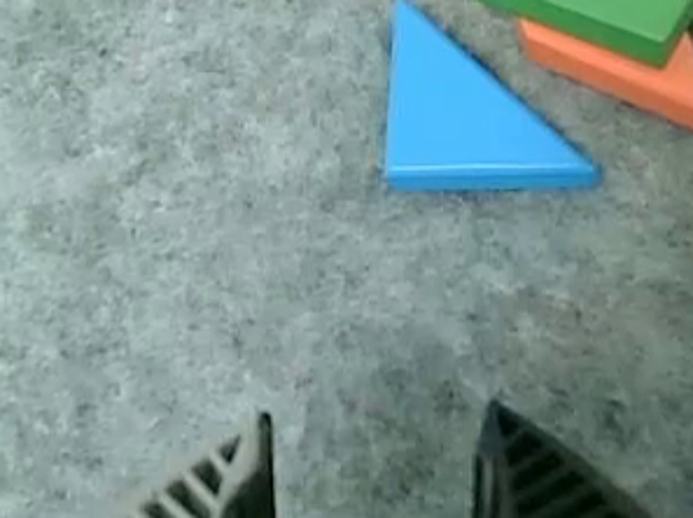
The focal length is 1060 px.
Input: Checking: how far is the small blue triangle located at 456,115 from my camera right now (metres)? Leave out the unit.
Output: 0.162
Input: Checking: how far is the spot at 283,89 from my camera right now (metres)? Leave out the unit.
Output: 0.174
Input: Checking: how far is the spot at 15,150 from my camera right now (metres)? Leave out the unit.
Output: 0.175
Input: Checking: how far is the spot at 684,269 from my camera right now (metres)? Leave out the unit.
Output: 0.153
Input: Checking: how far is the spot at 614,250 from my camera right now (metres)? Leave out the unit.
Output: 0.156
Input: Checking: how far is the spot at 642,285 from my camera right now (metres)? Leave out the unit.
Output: 0.153
